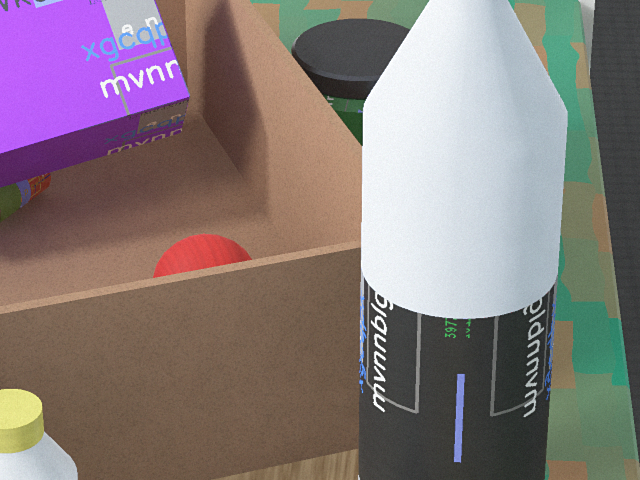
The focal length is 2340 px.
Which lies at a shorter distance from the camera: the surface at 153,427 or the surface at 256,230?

The surface at 153,427

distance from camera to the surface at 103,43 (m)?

1.32 m

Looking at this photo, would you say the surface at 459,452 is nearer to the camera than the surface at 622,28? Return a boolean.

True

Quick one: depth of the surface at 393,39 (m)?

1.35 m

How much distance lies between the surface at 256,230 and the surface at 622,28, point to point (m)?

2.21 m

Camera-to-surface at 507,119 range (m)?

0.97 m

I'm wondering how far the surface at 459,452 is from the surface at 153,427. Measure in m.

0.17 m

